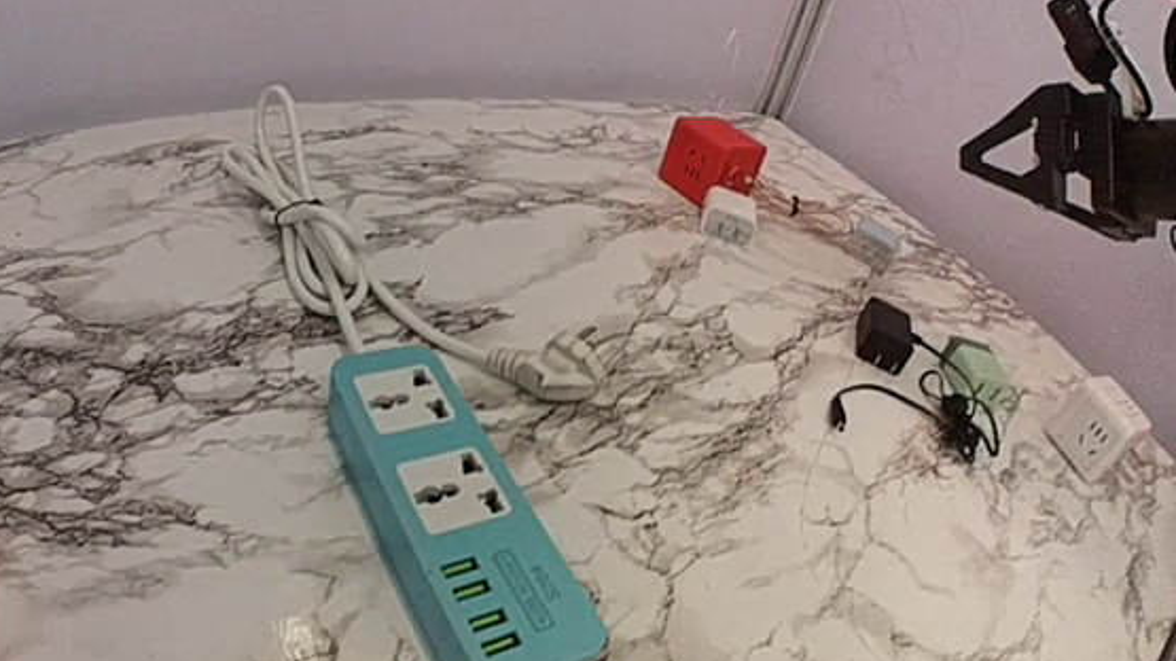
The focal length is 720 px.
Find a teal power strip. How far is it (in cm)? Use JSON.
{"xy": [505, 617], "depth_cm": 22.7}
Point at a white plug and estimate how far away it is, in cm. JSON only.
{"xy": [1098, 424], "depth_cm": 39.5}
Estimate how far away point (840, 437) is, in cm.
38.1
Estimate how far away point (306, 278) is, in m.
0.371
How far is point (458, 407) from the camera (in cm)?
29.2
